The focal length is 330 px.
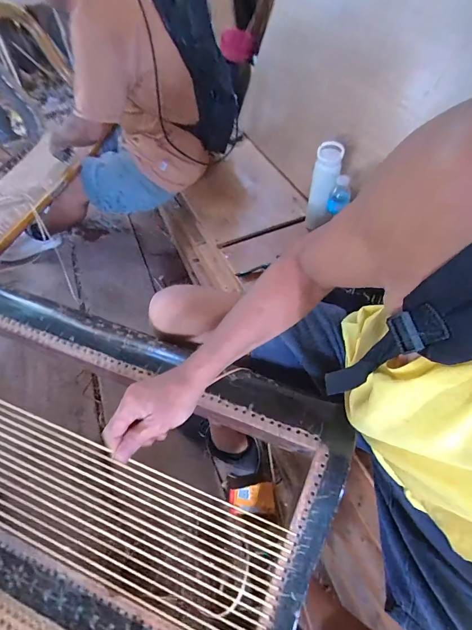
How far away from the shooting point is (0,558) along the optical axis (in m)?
0.479

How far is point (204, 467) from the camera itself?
0.873 m

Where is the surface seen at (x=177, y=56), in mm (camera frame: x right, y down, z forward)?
(-154, -680, 881)

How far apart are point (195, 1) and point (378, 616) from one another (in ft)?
4.810

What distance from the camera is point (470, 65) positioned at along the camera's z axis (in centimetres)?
69.0

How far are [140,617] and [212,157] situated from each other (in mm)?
1177

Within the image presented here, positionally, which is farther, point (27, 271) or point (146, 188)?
point (27, 271)

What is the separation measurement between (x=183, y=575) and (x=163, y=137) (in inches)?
41.07

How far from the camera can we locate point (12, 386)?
1.026 meters

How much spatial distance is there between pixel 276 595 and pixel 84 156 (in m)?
1.211

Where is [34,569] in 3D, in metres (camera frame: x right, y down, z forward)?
(-0.285, 0.360, 0.473)

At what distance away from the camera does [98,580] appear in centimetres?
46.6

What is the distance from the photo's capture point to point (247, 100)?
113.9cm

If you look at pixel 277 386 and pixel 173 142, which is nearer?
pixel 277 386

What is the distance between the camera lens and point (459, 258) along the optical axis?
0.187 metres

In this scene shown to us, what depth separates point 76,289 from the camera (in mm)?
1244

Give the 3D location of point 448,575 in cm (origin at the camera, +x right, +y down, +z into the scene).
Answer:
(26.1, 32.1, 41.2)

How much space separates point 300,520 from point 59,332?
0.451 metres

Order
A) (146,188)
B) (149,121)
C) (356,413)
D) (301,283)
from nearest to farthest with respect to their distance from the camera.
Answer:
(356,413) < (301,283) < (149,121) < (146,188)

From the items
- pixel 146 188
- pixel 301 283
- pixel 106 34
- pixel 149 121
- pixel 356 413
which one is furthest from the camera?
pixel 146 188

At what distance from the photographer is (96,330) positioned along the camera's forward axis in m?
0.552

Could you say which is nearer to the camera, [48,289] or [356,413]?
[356,413]

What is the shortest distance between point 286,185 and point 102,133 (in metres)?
0.556
